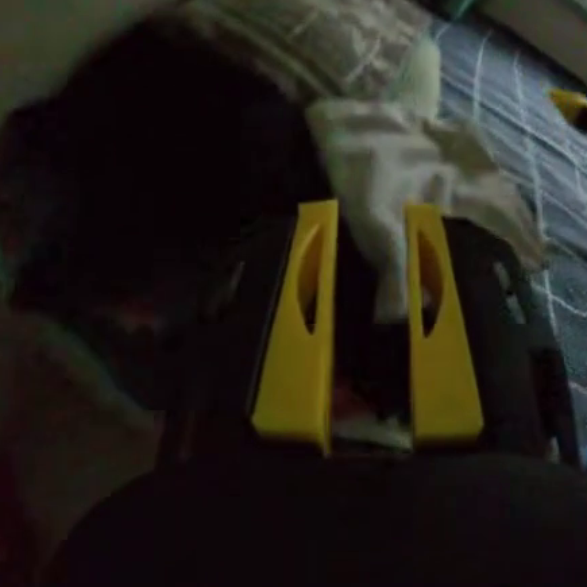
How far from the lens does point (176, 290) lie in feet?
1.349

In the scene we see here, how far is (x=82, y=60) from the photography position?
1.395 ft

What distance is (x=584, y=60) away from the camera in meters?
1.578

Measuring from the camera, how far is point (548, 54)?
1.680m

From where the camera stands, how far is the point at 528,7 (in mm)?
1535

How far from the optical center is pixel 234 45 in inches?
17.28
